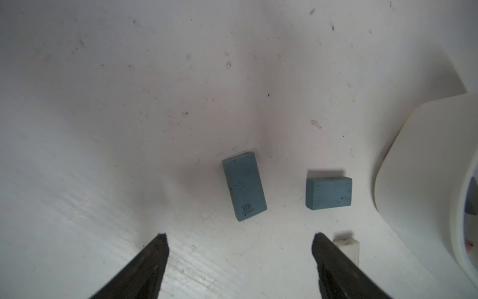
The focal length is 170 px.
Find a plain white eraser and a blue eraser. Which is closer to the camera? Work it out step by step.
Plain white eraser: pixel (349, 245), depth ≈ 16.0 cm
Blue eraser: pixel (241, 170), depth ≈ 12.3 cm
Compare the depths: 12.3 < 16.0
Answer: blue eraser
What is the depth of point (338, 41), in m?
0.157
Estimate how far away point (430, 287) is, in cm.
21.3
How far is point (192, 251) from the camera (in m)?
0.124
